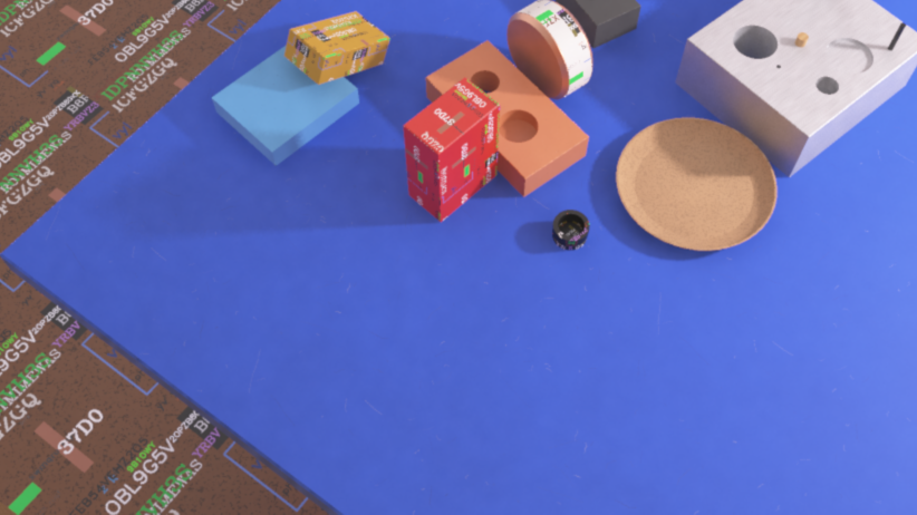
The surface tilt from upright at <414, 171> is 0°.
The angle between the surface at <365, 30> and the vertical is 66°.
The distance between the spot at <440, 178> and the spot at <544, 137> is 11.8 centimeters.
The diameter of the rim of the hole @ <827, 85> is 2.0 centimeters.
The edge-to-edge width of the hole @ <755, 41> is 3.9 centimeters.
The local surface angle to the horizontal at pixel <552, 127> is 0°.
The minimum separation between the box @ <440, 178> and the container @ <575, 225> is 7.0 centimeters.
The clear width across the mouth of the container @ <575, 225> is 2.2 centimeters.
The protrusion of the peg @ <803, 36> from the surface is 0.9 centimeters.
